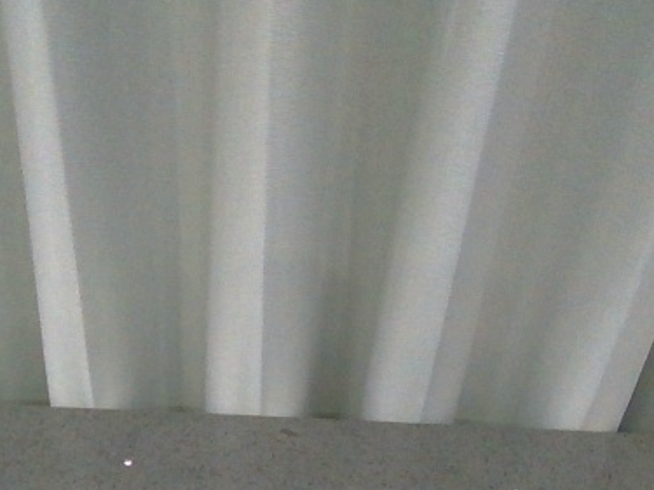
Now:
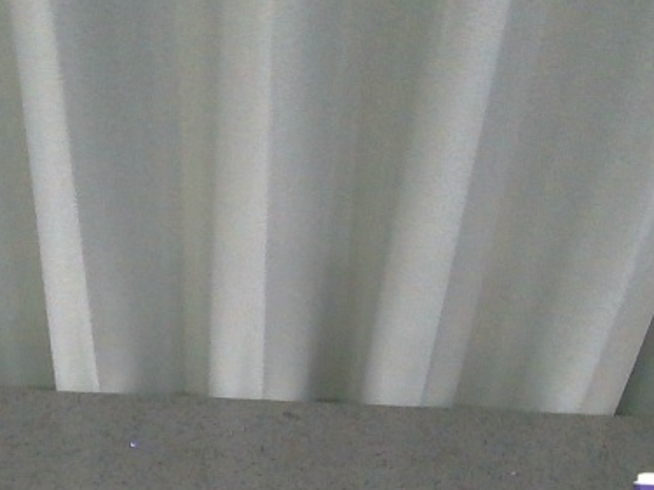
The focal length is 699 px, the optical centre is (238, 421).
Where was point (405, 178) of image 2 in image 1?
[406, 193]
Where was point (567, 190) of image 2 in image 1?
[570, 205]
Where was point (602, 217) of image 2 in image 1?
[606, 232]
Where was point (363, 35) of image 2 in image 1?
[363, 48]
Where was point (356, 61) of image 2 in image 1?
[356, 74]
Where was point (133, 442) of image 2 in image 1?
[128, 459]
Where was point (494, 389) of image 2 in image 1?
[495, 405]
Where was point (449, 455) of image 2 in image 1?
[449, 474]
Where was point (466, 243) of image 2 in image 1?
[468, 258]
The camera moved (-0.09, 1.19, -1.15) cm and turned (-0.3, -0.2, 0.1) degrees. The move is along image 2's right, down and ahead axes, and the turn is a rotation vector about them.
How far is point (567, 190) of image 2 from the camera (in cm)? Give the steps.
Match in image 1: (570, 205)
Lens distortion: small
Corrected for the turn = (570, 205) rotated by (0.3, 0.2, -0.1) degrees = (573, 200)
Shift in y = 200 − 190 = 10 px
Pixels from centre = 200 − 421 = -221 px
Depth = (focal length × move down − pixels from centre × move ahead) / shift = (699 × 1.19 − (-221) × (-1.15)) / 10 = (831.81 − 254.15) / 10 = 577.66 / 10 = 57.8 cm
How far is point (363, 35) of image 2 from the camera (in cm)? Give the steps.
Match in image 1: (363, 48)
Lens distortion: small
Corrected for the turn = (363, 48) rotated by (0.3, 0.2, -0.1) degrees = (365, 43)
Shift in y = 43 − 35 = 8 px, too small to triangulate
Estimated depth ≈ 51.3 cm
